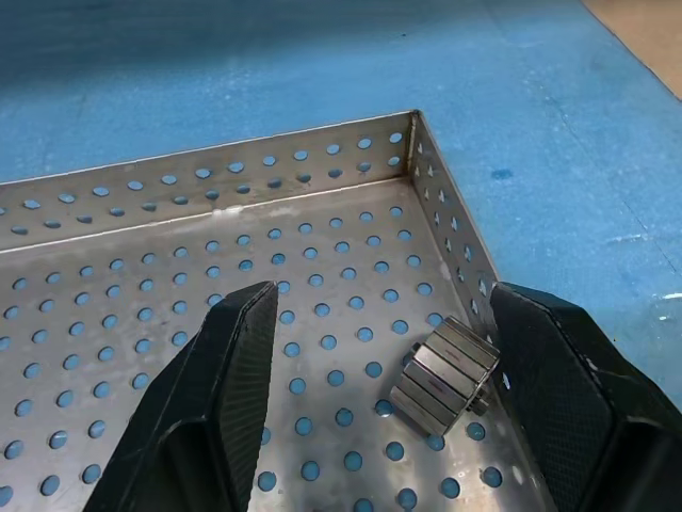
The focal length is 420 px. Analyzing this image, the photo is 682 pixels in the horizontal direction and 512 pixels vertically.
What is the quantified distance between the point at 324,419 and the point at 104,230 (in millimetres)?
137

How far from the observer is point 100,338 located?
0.570 feet

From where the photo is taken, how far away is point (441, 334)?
138mm

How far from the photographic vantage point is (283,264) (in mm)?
192

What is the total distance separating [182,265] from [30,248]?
7.4 centimetres

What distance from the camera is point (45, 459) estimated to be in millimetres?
149

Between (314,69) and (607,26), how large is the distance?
20.8 centimetres

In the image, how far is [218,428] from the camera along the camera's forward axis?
6.1 cm

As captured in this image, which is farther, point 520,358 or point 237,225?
point 237,225

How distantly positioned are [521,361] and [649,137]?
213 millimetres

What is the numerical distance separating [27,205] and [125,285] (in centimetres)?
5.5

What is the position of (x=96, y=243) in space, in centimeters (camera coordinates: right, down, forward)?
(-11.4, -0.8, 20.0)

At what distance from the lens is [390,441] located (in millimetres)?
148

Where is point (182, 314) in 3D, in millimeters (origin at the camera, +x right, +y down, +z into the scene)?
(-65, 23, 179)

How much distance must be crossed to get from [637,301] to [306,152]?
0.506ft

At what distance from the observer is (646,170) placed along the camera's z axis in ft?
0.705

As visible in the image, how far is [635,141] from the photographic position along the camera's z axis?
8.94 inches

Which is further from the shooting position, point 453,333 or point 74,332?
point 74,332

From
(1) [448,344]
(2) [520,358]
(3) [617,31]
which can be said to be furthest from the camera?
(3) [617,31]

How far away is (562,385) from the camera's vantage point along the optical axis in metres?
0.071

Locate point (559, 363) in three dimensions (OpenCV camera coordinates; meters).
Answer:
(0.038, 0.017, 0.072)

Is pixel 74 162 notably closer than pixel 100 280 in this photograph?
No

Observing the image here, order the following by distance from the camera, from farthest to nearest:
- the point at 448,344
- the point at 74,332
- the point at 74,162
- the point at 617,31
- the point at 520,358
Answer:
the point at 617,31 > the point at 74,162 > the point at 74,332 > the point at 448,344 > the point at 520,358
